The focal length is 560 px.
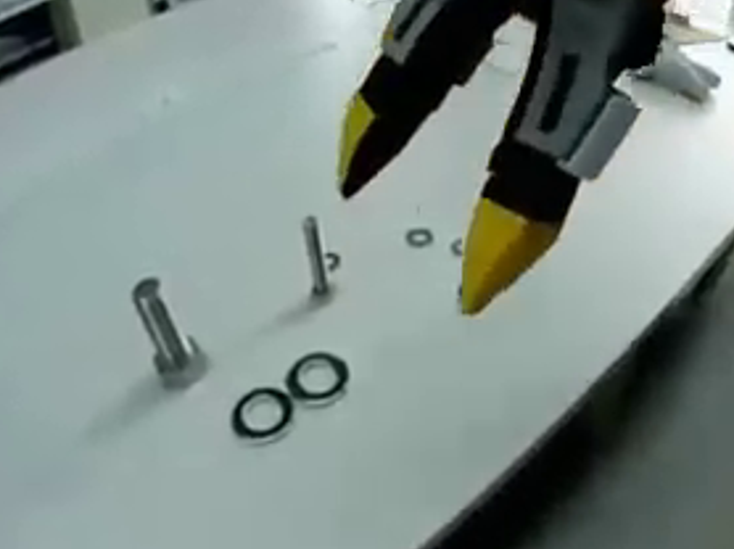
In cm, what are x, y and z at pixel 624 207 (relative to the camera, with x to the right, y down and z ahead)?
(21.2, -6.4, 43.1)

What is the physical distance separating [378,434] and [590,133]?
7.38 inches

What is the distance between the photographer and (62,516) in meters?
0.252

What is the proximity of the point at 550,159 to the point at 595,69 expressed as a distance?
1.34 inches

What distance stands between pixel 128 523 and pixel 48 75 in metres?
0.959

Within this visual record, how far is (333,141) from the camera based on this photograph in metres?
0.527

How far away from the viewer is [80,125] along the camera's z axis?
0.653 metres

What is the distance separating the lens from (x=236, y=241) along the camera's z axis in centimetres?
41.7

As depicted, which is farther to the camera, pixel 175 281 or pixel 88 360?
pixel 175 281

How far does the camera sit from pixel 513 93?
1.985 feet

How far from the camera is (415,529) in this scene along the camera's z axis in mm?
242

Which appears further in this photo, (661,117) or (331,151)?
(661,117)

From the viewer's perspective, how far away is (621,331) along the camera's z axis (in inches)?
12.89

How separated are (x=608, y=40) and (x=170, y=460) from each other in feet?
0.919

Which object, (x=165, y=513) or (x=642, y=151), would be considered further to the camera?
(x=642, y=151)

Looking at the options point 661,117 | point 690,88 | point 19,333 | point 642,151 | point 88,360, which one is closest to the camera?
point 88,360

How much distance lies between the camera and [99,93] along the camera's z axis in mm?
740

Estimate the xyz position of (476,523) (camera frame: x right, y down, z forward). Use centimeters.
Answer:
(5.6, 12.3, 25.7)

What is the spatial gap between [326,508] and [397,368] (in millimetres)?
94

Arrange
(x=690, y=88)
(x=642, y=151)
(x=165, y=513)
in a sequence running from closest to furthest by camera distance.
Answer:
(x=165, y=513) < (x=642, y=151) < (x=690, y=88)

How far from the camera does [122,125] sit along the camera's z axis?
24.52 inches

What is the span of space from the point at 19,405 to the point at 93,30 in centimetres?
285.6

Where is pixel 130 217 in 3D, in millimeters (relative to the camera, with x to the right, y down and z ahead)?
(-205, -57, 461)
